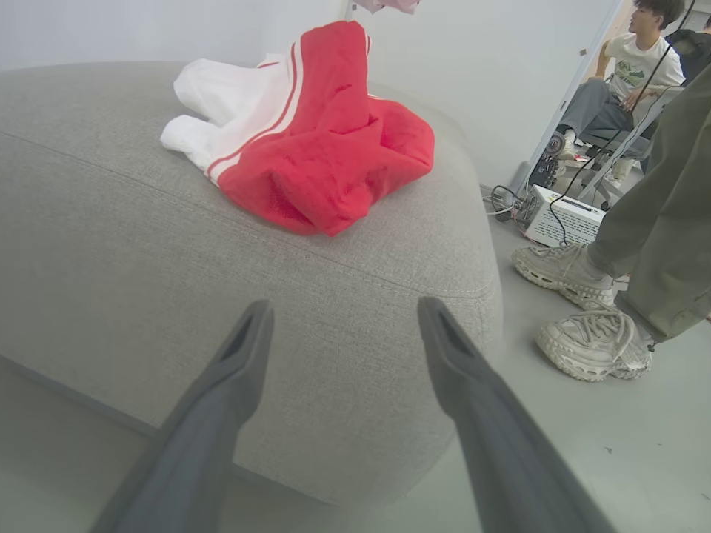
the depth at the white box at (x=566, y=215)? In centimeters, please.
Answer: 128.7 centimeters
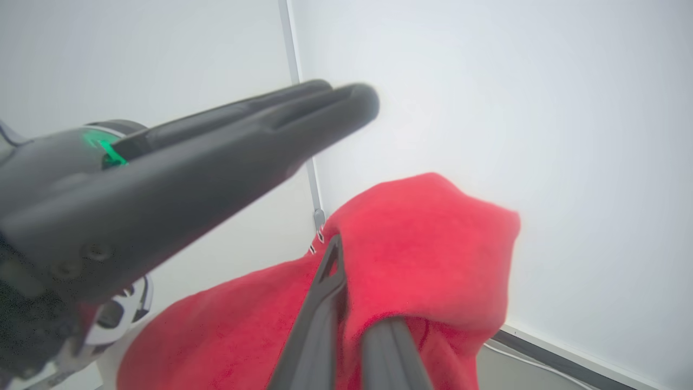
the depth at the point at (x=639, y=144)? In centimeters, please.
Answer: 36.9 centimeters
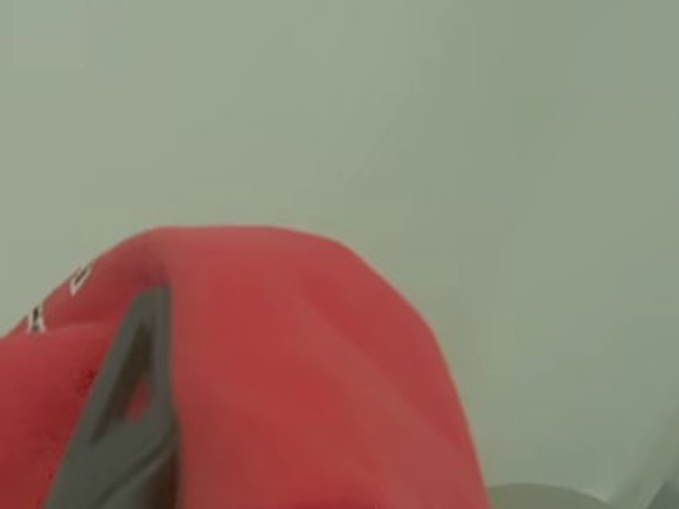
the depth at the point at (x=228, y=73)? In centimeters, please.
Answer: 55.3 centimeters
